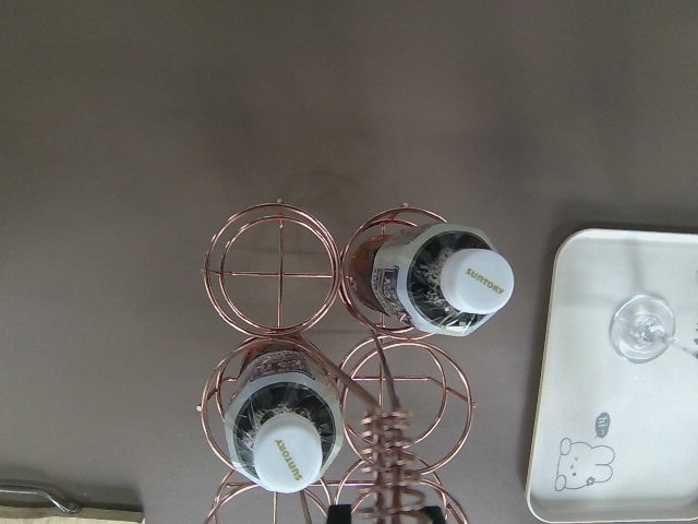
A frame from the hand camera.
Distance of the spot at x=327, y=59 relative to the spot at x=168, y=444?
a. 388 millimetres
b. 726 millimetres
-> a
For the log: distance between the spot at x=629, y=501 and the spot at x=633, y=347?
a. 112 millimetres
b. 177 millimetres
-> b
How long would a straight line from the spot at x=645, y=418 to the spot at x=498, y=478 be?
a. 168 millimetres
b. 100 millimetres
-> a
Along the viewing direction, how far away is the spot at x=652, y=186?
a. 1010 millimetres
b. 497 millimetres
-> b
How far is the spot at x=168, y=444 from where the picture was taken?
a. 161 millimetres
b. 486 millimetres
c. 280 millimetres
-> b
Depth ordering question: the spot at x=327, y=59 in front of the spot at x=498, y=478 relative to the camera?
a. No
b. Yes
-> b
Is the spot at x=645, y=418 in excess of 300 millimetres from the lens?
a. No
b. Yes
-> b
